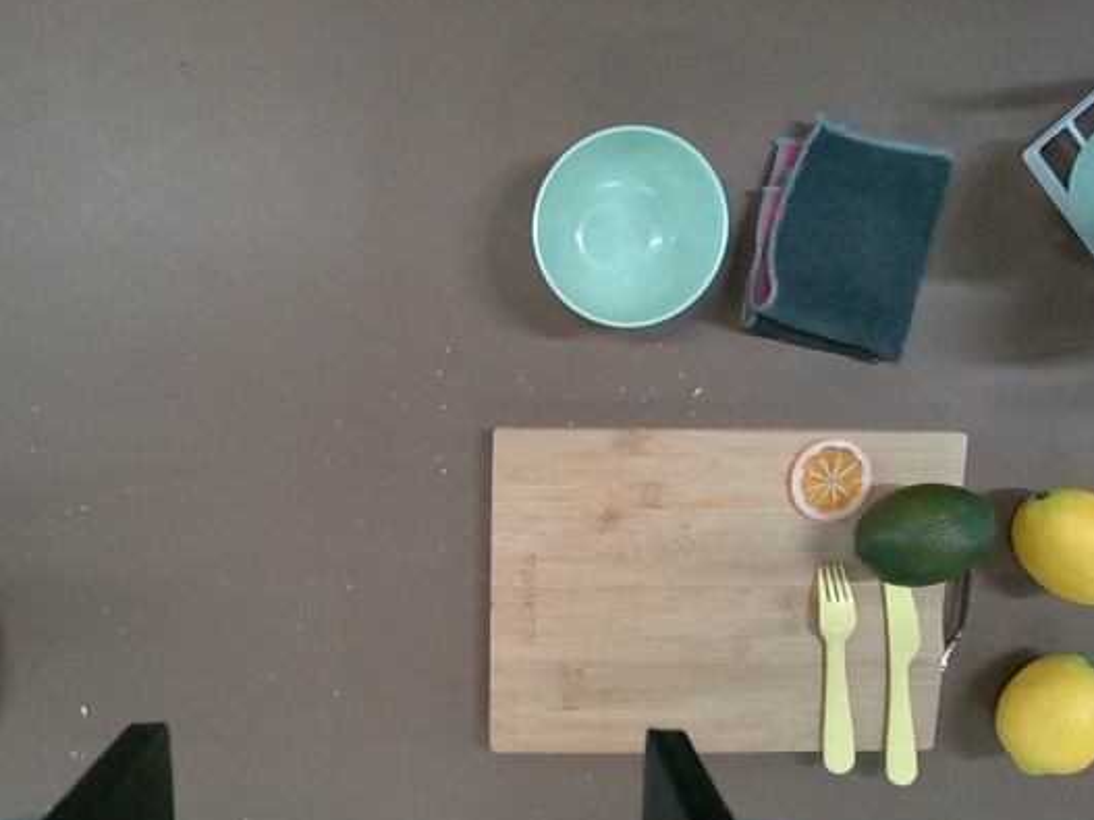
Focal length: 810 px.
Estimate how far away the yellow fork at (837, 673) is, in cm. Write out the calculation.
Actual span ≈ 15.5 cm
Edges: (837, 565), (837, 773)
Span in pixels = 773 - 565 = 208 px
Distance from the camera = focal length · actual span / span in pixels = 810 · 15.5 / 208 = 60.4 cm
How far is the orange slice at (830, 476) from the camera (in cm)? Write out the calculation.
Actual span ≈ 5.6 cm
Edges: (830, 439), (830, 520)
Span in pixels = 520 - 439 = 81 px
Distance from the camera = focal length · actual span / span in pixels = 810 · 5.6 / 81 = 56.0 cm
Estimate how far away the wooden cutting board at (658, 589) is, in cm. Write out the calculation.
Actual span ≈ 27.3 cm
Edges: (493, 589), (879, 589)
Span in pixels = 879 - 493 = 386 px
Distance from the camera = focal length · actual span / span in pixels = 810 · 27.3 / 386 = 57.3 cm
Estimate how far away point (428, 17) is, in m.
0.52
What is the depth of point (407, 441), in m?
0.56
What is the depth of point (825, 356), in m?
0.55
